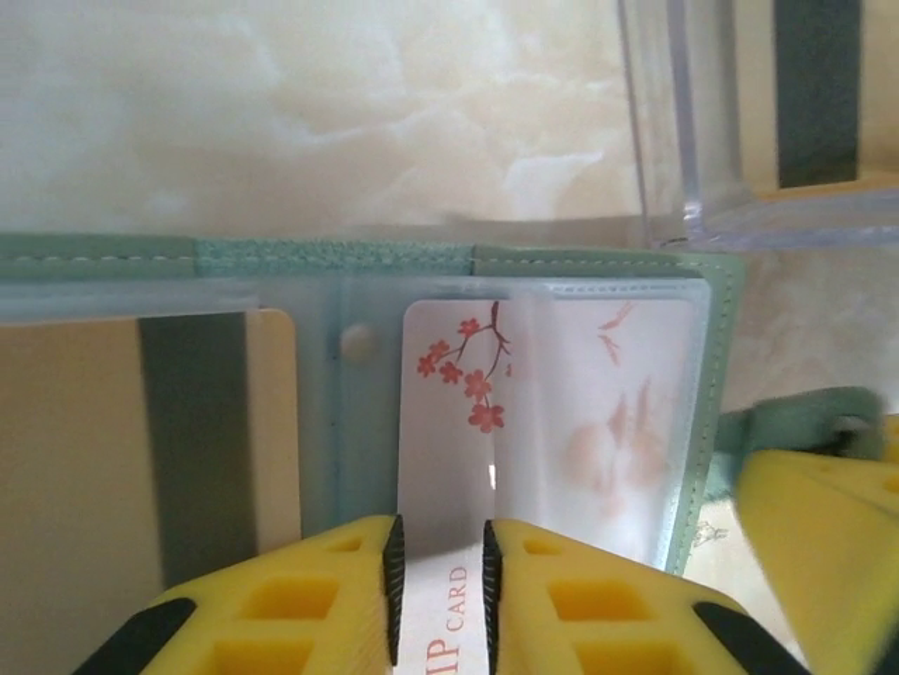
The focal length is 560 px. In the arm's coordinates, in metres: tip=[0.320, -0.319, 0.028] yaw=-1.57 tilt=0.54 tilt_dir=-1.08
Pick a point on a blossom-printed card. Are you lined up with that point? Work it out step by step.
Blossom-printed card: pixel (548, 407)
Going straight down, the gripper lands at: (441, 540)
Gap right in the picture ≈ 0.019 m
Gap up in the picture ≈ 0.022 m
Picture right, in the arm's axes = (cos(yaw), sin(yaw)) = (cos(-1.57), sin(-1.57)) = (0.001, -1.000)
Picture up, in the arm's axes = (-sin(yaw), cos(yaw)) = (1.000, 0.001)
Move = gap right * picture right + gap up * picture up = 0.019 * (0.001, -1.000) + 0.022 * (1.000, 0.001) = (0.022, -0.019) m
New position = tip + move = (0.320, -0.319) + (0.022, -0.019) = (0.342, -0.338) m
Distance to move = sqrt(0.022^2 + (-0.019)^2) = 0.029 m
Lined up (within 0.02 m)? 0.029 >= 0.02, so no
